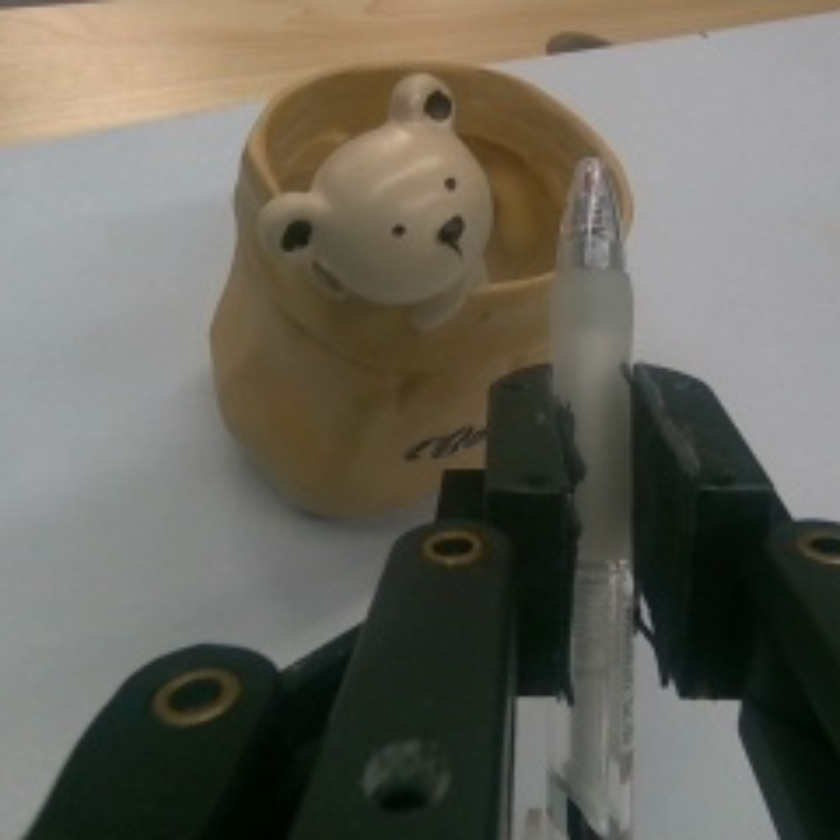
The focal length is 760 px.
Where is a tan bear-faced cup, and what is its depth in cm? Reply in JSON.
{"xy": [407, 159], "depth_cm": 10.7}
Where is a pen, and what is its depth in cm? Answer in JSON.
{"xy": [589, 799], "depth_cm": 8.2}
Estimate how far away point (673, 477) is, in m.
0.08
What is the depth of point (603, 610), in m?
0.09
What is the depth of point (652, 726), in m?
0.18
